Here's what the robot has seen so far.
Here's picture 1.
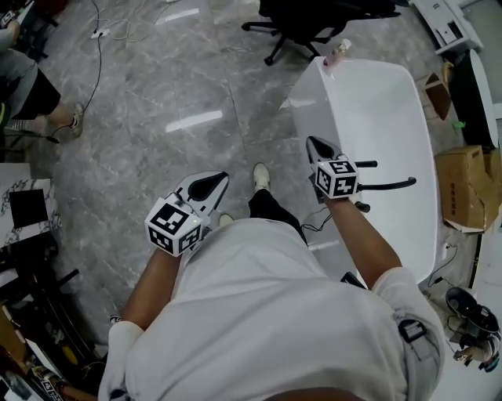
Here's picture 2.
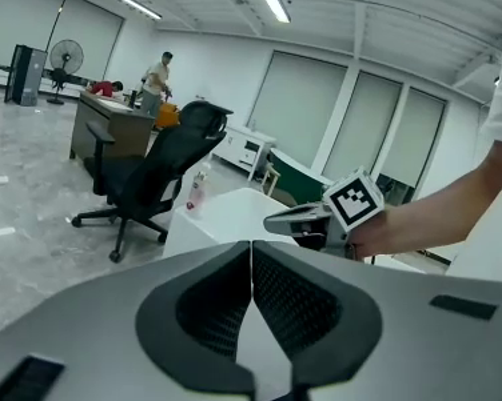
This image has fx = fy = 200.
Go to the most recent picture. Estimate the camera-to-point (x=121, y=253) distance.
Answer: 1.18 meters
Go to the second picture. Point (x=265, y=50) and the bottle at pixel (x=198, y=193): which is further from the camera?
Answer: point (x=265, y=50)
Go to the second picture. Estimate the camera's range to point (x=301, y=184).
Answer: 2.97 meters
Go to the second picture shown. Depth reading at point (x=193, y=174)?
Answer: 2.73 meters
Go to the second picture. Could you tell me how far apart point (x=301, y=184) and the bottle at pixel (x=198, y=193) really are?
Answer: 2.36 meters
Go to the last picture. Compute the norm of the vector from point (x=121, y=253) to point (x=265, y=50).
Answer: 4.05 meters
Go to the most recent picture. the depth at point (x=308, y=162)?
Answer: 3.55 meters
